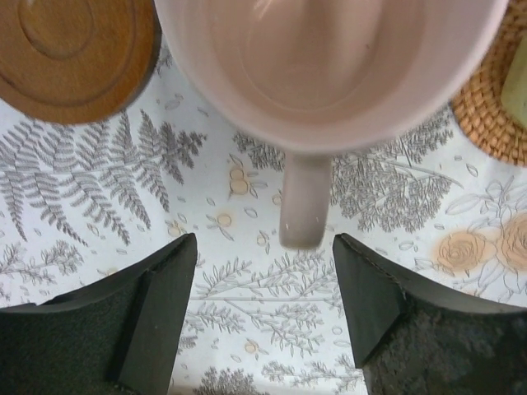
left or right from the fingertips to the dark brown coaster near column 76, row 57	left
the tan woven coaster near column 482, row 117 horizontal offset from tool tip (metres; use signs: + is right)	+0.115
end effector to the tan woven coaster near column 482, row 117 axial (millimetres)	62
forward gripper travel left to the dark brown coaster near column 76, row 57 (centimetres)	8.8
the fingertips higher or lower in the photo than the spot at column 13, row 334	higher
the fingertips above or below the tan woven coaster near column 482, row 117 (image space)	below
